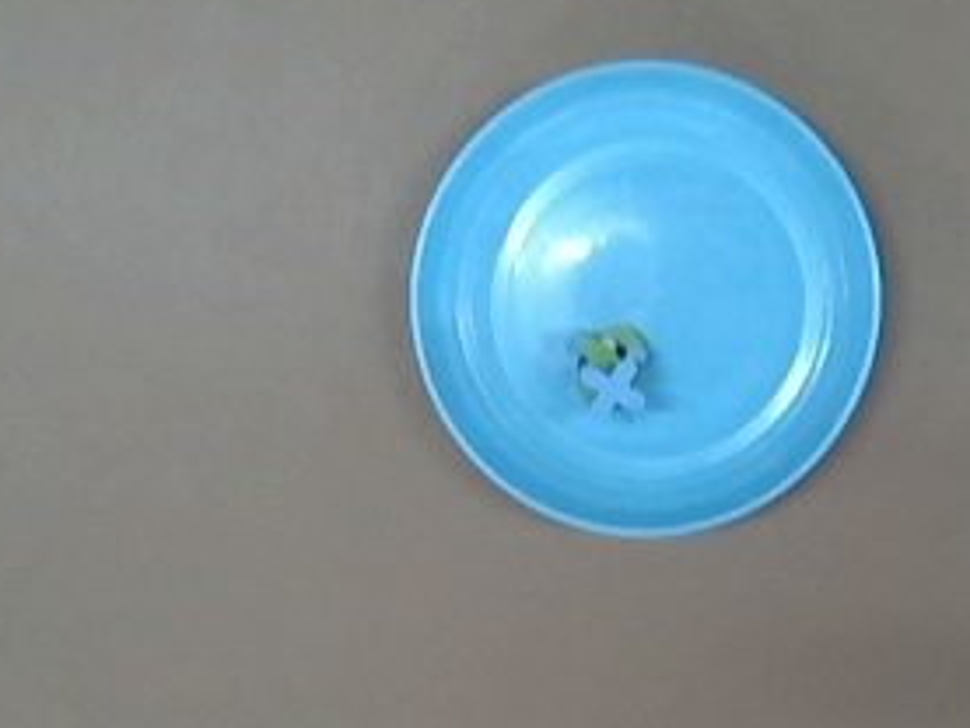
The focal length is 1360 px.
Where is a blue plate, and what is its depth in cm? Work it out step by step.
Location: (646, 295)
Edges: (647, 64), (647, 533)
Apparent size = 533 - 64 = 469 px
True size ≈ 19.9 cm
Distance = focal length × true size / apparent size = 1360 × 19.9 / 469 = 57.7 cm
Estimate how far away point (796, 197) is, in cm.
58.5
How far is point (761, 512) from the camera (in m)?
0.62
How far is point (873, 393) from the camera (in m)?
0.61
